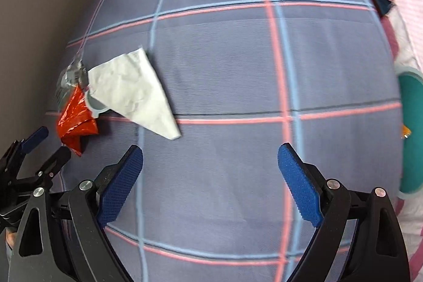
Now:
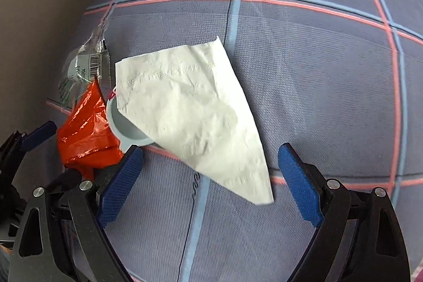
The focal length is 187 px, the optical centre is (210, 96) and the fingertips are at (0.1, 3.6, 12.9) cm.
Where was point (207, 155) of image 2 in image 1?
[137, 111]
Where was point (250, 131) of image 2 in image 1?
[159, 93]
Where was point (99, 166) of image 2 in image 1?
[84, 134]
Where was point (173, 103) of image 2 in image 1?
[118, 86]
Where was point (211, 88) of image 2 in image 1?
[138, 74]
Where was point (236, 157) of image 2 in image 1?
[153, 110]
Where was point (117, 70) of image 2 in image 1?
[89, 75]
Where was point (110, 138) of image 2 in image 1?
[88, 114]
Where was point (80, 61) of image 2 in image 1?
[68, 75]
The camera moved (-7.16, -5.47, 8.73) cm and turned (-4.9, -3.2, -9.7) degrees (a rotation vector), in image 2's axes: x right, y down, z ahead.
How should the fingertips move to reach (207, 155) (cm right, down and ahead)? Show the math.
Match in image 1: (137, 111)
Lens distortion: small
With the camera's turn undone = (137, 111) rotated by (4.9, 3.2, 9.7) degrees = (149, 84)
Shift in y = 84 − 155 = -71 px
Pixels from centre = 84 − 96 = -12 px
Depth = (focal length × move down − pixels from centre × move ahead) / shift = (187 × (-5.47) − (-12) × 8.73) / (-71) = (-1022.89 − (-104.76)) / (-71) = -918.13 / (-71) = 12.9 cm
Right of the camera = (x − centre x) × depth / focal length = (207 − 210) × 12.9 / 187 = -0.2 cm
Down from the camera = (y − centre y) × depth / focal length = (155 − 96) × 12.9 / 187 = 4.1 cm
From the fingertips = (right, down, depth) − fingertips = (-0.2, 4.1, 12.9) − (0.1, 3.6, 12.9) = (-0.3, 0.5, 0.0) cm
Is that point where the fingertips would close? yes
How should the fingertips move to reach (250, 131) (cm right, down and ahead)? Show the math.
Match in image 1: (159, 93)
Lens distortion: small
With the camera's turn undone = (159, 93) rotated by (4.9, 3.2, 9.7) degrees = (172, 70)
Shift in x = 172 − 250 = -78 px
Pixels from centre = 172 − 210 = -38 px
Depth = (focal length × move right − pixels from centre × move ahead) / shift = (187 × (-7.16) − (-38) × 8.73) / (-78) = (-1338.92 − (-331.74)) / (-78) = -1007.18 / (-78) = 12.9 cm
Right of the camera ≈ 2.9 cm
Down from the camera ≈ 2.5 cm
From the fingertips = (right, down, depth) − fingertips = (2.9, 2.5, 12.9) − (0.1, 3.6, 12.9) = (2.8, -1.1, 0.0) cm
Is that point where the fingertips would close? maybe
